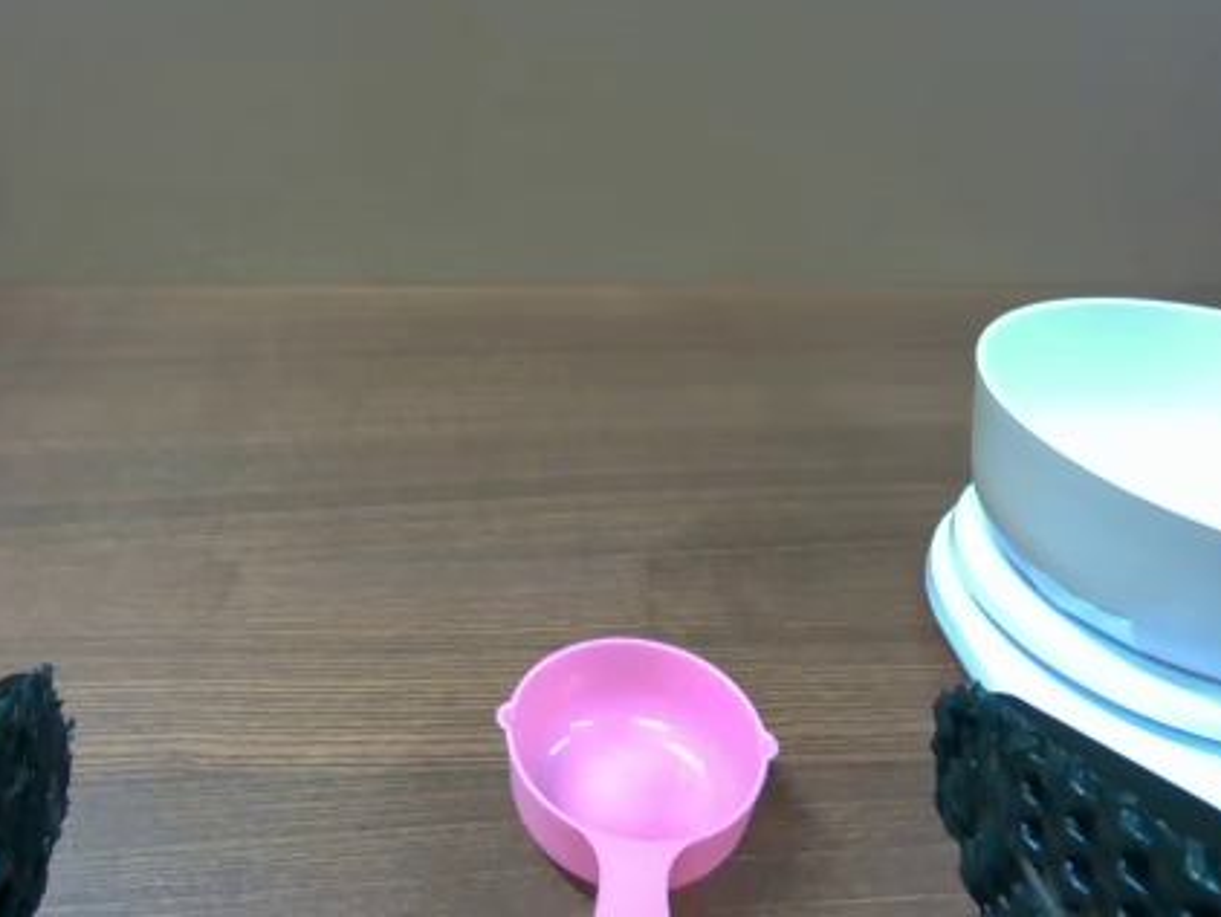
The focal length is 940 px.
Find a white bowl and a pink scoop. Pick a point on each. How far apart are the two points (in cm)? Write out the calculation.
White bowl: at (1213, 449), depth ≈ 36.3 cm
Pink scoop: at (643, 744), depth ≈ 29.0 cm
Offset across the image ≈ 24.8 cm
Depth offset = 36.3 − 29.0 = 7.3 cm
Straight-line distance = √(offset across the image² + depth offset²) = √(24.8² + 7.3²) = 25.9 cm
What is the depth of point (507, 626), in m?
0.342
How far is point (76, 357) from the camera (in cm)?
50.6
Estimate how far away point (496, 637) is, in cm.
33.6
